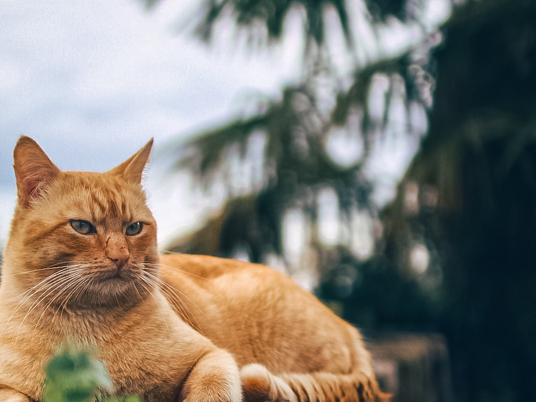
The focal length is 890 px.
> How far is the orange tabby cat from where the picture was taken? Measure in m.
0.771 meters
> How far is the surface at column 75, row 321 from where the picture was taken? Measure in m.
0.751 meters
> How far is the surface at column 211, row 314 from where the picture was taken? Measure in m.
0.874 meters
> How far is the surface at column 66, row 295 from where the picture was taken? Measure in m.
0.750 meters
